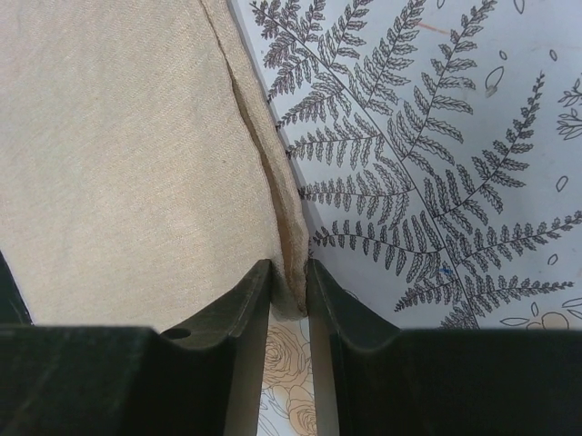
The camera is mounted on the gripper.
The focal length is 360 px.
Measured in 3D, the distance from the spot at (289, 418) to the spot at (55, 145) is 21.4 centimetres.
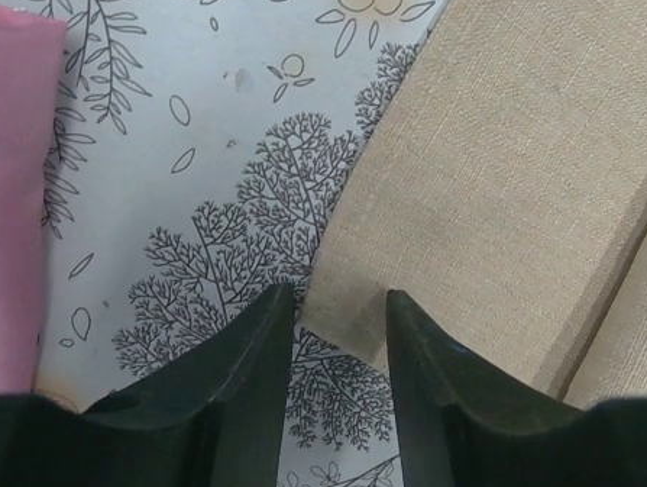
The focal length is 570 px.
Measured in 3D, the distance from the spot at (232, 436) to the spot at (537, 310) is 11.9 centimetres.
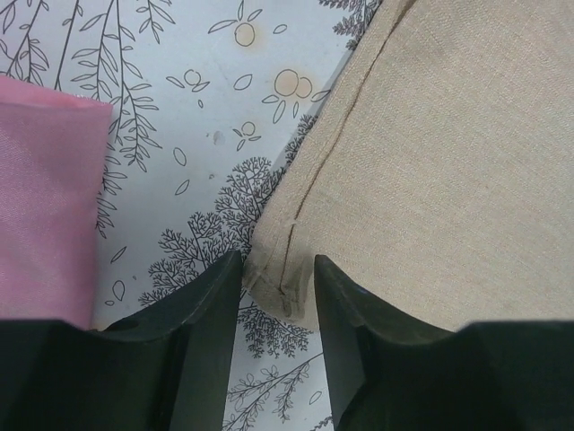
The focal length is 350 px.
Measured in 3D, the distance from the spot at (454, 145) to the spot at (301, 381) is 13.8 centimetres.
